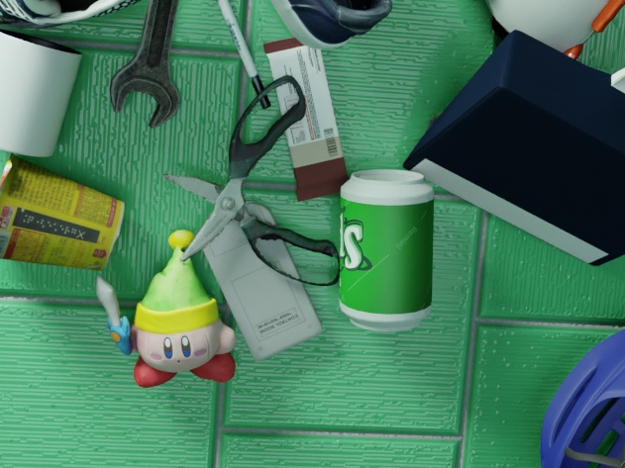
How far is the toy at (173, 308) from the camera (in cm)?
86.3
